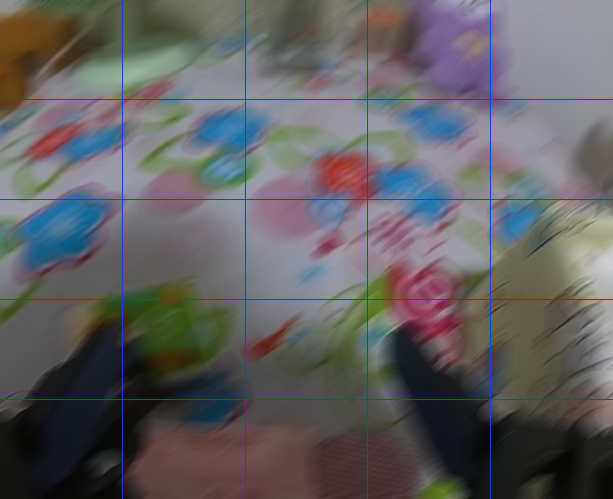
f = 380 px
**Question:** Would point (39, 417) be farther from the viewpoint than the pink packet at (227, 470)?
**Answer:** No.

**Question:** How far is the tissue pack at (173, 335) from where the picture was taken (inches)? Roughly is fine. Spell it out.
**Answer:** Seven inches.

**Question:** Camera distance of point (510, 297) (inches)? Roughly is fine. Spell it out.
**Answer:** Six inches.

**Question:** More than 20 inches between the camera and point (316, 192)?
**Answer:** No.

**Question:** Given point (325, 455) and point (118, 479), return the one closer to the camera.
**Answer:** Point (118, 479).

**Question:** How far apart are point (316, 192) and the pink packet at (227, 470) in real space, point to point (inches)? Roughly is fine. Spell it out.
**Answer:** Eight inches.

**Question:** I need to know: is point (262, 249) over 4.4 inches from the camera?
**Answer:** Yes.

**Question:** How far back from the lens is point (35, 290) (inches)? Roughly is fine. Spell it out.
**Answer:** Eight inches.

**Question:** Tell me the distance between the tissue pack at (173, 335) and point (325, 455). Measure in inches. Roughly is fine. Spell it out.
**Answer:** Four inches.

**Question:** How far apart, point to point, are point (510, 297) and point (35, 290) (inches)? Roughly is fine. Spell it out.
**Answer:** Eleven inches.

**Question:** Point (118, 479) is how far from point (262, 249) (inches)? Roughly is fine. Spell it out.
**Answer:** Seven inches.

